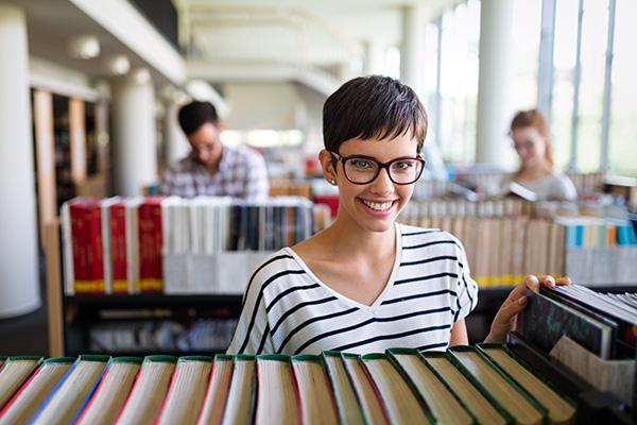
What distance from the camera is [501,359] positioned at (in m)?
0.88

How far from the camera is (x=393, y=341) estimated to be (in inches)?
45.0

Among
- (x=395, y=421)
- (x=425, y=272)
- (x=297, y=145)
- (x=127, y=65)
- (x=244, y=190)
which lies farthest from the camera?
(x=297, y=145)

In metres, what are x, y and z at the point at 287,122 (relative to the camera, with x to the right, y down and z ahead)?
(-1.05, -3.02, 20.55)

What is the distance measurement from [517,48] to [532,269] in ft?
22.1

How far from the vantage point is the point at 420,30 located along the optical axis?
13.3m

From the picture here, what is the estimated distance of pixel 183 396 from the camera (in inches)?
30.6

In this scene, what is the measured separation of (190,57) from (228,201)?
10499 millimetres

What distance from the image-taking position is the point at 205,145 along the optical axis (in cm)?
341

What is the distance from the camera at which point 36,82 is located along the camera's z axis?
8.96 m

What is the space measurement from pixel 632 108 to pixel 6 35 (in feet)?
20.1

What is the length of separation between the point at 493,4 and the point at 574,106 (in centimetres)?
196

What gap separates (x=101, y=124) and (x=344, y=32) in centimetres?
737

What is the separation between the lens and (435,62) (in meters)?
13.8

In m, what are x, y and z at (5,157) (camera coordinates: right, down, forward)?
(-2.59, -0.45, 5.06)

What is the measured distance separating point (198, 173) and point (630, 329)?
3.09m

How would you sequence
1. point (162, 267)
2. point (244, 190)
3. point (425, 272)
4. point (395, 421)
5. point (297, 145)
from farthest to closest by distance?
point (297, 145), point (244, 190), point (162, 267), point (425, 272), point (395, 421)

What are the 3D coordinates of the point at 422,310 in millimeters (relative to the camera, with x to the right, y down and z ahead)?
(200, 190, 1182)

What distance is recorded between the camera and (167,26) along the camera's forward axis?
1062cm

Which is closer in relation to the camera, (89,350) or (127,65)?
(89,350)

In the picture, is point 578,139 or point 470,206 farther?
point 578,139

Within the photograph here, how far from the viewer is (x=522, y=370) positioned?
84cm

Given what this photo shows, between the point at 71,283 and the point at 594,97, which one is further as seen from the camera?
the point at 594,97
